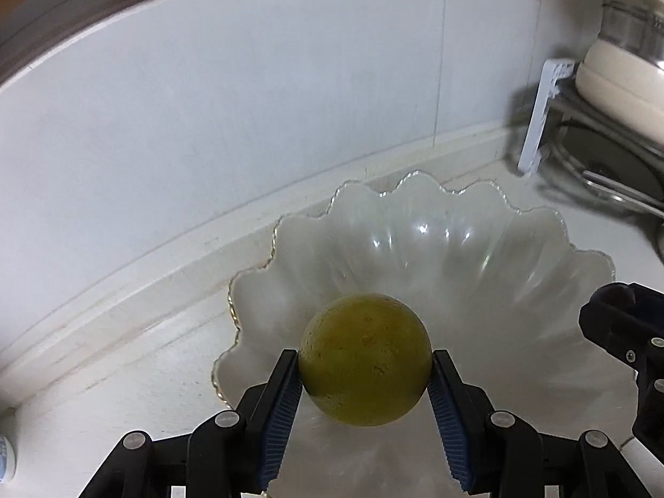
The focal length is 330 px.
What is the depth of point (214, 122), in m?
0.203
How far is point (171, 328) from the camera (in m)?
0.259
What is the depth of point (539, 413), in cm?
19.5
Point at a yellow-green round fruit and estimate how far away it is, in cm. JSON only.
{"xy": [365, 360], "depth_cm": 9.7}
